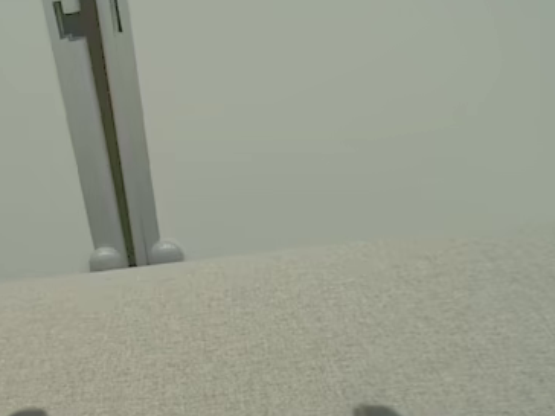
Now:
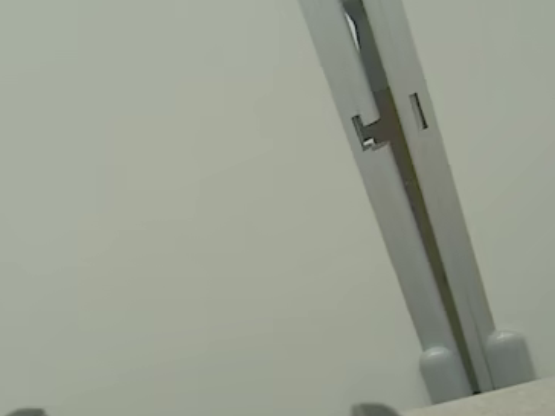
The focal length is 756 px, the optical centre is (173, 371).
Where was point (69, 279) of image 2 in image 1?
out of view
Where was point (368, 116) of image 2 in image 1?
[68, 4]
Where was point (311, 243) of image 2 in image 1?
out of view
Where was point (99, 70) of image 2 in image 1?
out of view
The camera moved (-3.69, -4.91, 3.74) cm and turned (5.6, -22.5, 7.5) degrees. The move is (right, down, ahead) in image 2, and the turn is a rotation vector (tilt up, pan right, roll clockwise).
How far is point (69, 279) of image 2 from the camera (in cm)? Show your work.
Same point in image 1: out of view, so can't triangulate
Estimated depth ≈ 91.8 cm
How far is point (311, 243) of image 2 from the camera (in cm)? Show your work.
Same point in image 1: out of view, so can't triangulate
Estimated depth ≈ 81.6 cm
